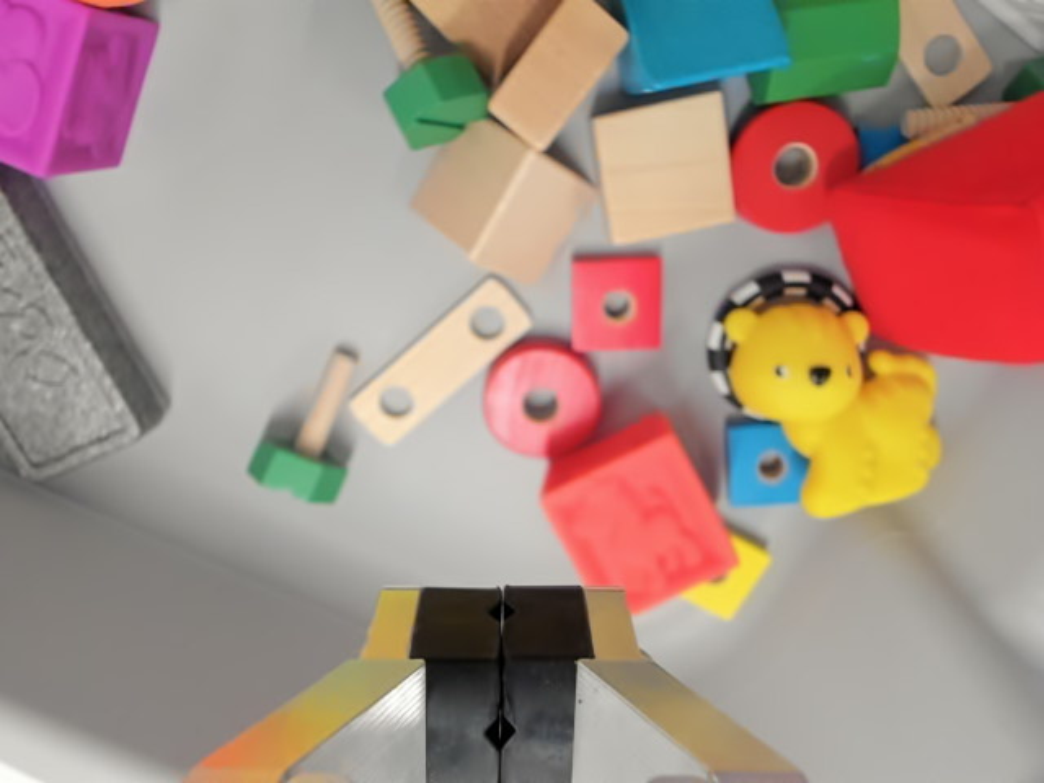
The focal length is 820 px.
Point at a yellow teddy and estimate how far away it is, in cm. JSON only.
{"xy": [868, 439], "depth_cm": 31.0}
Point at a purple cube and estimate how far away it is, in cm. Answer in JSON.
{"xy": [74, 57], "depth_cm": 25.3}
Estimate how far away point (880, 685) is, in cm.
31.1
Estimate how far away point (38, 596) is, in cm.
29.1
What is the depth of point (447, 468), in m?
0.350
